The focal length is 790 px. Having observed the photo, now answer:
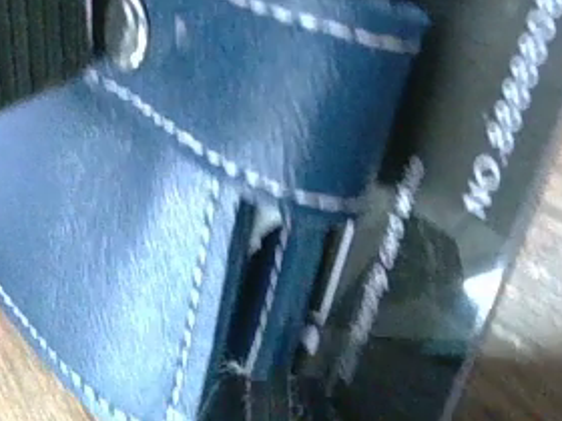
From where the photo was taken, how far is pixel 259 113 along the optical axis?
2.98 inches

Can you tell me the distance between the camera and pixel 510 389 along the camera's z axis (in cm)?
7.9

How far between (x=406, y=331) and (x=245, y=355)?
2.0cm

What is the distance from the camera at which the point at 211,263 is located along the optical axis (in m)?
0.092

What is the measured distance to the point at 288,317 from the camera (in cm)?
9.5

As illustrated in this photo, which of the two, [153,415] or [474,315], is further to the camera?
[153,415]

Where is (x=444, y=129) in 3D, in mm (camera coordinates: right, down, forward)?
(17, -9, 82)

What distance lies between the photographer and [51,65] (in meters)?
0.087

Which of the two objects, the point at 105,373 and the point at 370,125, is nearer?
the point at 370,125

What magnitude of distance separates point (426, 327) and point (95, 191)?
0.154 feet

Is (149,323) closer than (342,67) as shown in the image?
No

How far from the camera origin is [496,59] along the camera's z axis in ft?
0.250

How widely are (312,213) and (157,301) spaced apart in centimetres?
3.0

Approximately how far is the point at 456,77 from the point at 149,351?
5.2 cm

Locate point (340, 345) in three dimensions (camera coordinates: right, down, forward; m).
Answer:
(0.007, 0.016, 0.097)

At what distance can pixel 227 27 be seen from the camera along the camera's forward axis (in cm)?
7.5

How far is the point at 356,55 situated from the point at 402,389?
4.0 cm

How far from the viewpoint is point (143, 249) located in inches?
3.91

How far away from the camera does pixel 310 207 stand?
7.8cm

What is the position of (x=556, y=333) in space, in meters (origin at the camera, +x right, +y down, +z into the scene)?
(0.026, 0.011, 0.075)
